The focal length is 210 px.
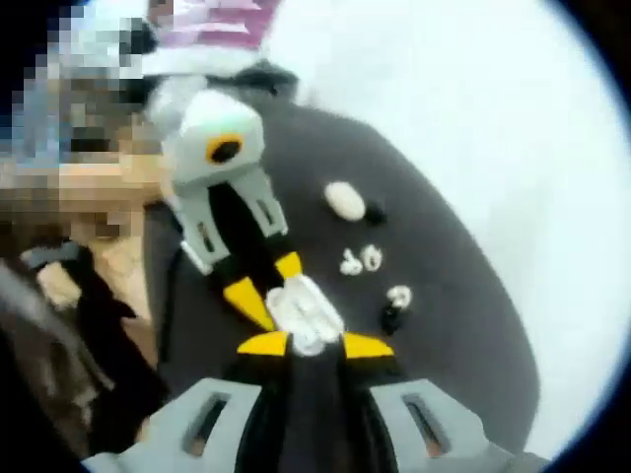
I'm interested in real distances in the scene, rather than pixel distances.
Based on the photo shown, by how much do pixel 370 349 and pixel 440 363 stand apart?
0.203 meters

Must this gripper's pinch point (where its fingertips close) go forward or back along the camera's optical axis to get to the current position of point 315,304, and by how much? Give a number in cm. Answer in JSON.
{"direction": "forward", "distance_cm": 2.3}

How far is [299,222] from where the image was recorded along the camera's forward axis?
0.257 metres

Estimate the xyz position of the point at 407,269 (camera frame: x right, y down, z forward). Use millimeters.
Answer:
(131, 46, 278)

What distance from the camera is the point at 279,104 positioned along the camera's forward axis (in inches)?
21.29

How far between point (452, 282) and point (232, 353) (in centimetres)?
34.4

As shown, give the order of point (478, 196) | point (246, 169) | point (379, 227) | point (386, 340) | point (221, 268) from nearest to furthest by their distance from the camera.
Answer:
point (221, 268) → point (246, 169) → point (386, 340) → point (379, 227) → point (478, 196)

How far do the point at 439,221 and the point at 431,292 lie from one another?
22.8 cm

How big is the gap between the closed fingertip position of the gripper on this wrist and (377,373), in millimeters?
63

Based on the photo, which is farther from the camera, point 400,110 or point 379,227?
point 400,110

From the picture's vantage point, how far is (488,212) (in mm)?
443

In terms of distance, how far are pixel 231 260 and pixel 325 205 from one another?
179 millimetres

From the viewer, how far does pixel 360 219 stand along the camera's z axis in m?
0.308

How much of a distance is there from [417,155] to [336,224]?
0.526m

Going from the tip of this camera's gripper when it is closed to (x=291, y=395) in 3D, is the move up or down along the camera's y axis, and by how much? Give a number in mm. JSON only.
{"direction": "down", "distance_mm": 73}

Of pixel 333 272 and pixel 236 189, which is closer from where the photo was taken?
pixel 236 189

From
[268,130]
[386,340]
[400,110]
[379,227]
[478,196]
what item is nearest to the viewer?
[386,340]

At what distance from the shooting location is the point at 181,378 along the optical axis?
4.28 inches

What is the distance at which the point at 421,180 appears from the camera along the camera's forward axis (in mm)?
548

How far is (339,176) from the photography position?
364mm

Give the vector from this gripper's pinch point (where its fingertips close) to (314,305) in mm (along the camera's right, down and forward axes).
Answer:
(-13, -4, 23)

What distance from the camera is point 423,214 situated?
1.344ft

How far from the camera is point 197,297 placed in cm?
15.7

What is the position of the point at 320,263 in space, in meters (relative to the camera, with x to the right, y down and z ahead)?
(0.005, 0.029, 0.230)

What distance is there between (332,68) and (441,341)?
3.751ft

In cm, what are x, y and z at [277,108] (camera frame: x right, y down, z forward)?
(-11.0, -36.8, 50.8)

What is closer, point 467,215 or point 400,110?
point 467,215
